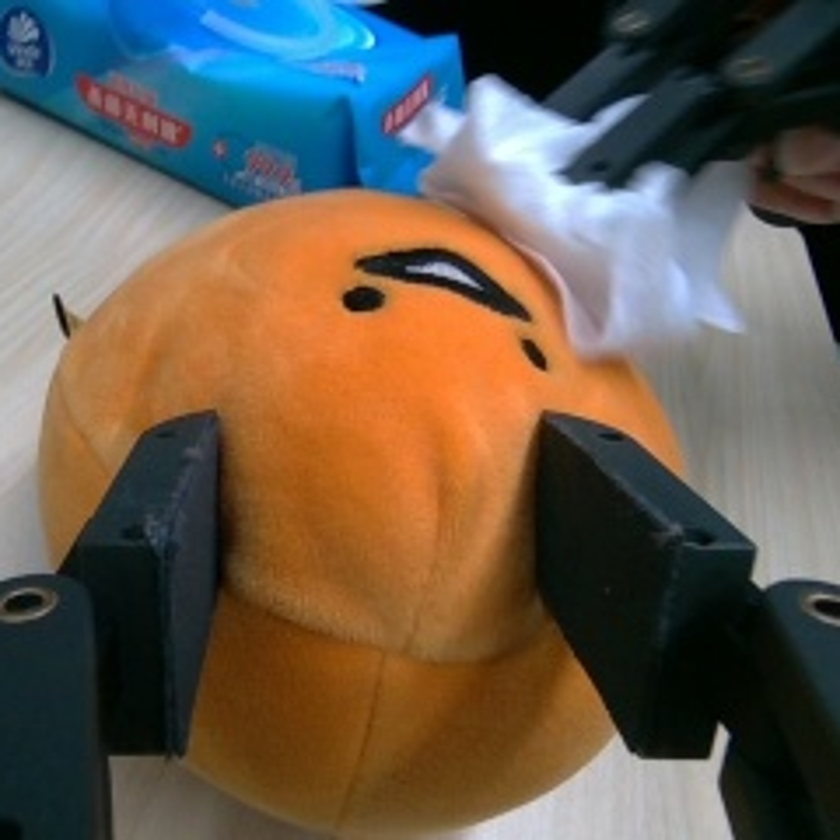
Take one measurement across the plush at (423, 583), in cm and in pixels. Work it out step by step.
True span ≈ 10.4 cm
Edges: (198, 233), (554, 786)
Apparent span = √((554 - 198)² + (786 - 233)²) = 658 px
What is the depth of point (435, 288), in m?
0.109
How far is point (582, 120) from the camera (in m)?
0.151
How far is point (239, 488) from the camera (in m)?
0.096
